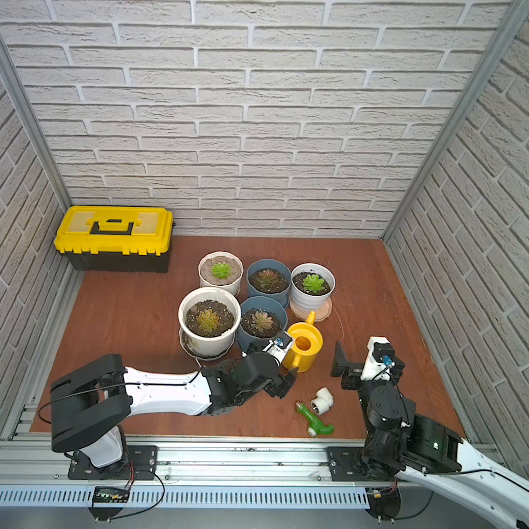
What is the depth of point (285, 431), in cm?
80.6
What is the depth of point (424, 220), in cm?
104.8
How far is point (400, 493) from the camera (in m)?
0.724
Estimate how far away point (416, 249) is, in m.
1.085
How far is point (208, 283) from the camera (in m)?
0.940
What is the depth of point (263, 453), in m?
0.789
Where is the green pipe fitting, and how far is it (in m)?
(316, 428), 0.786 m
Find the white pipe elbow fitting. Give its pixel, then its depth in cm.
(324, 399), 82.7 cm
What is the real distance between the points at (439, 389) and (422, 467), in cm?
42.2
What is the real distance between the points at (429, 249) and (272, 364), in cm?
73.8
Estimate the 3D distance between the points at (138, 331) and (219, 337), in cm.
29.7
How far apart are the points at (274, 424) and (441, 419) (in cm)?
44.7
